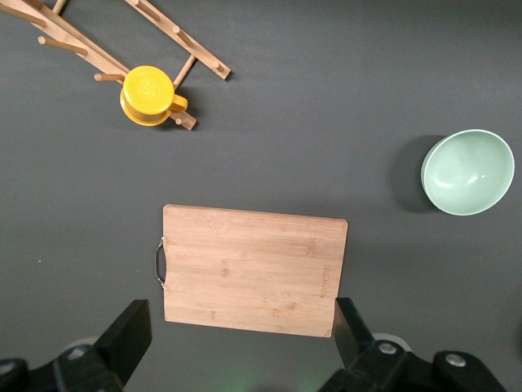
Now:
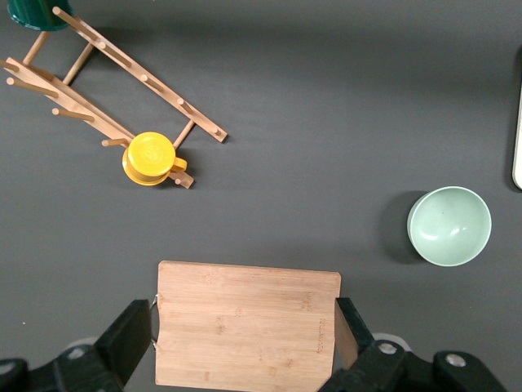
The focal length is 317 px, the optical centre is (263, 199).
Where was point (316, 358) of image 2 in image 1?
[319, 302]
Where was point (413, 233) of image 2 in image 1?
[426, 181]
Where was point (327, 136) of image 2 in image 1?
[339, 73]
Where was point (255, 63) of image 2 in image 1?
out of view
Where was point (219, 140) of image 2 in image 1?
[222, 78]
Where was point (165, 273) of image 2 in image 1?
[170, 217]
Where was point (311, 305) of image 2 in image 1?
[316, 252]
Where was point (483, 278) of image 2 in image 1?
[498, 229]
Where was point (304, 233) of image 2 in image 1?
[311, 178]
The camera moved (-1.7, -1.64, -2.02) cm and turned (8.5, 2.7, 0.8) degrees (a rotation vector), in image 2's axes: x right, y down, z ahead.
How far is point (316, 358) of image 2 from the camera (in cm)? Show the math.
Same point in image 1: (319, 302)
Lens distortion: small
With the camera's turn undone = (319, 302) rotated by (-8.5, -2.7, -0.8) degrees = (309, 355)
Shift in x = 309 − 316 = -7 px, too small to triangulate
Depth by eye ≈ 58.5 cm
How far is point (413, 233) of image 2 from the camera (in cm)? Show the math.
Same point in image 1: (426, 181)
Lens distortion: small
With the camera's turn undone = (426, 181) rotated by (-8.5, -2.7, -0.8) degrees = (408, 226)
Shift in y = 226 − 233 = -7 px, too small to triangulate
Depth by eye ≈ 54.4 cm
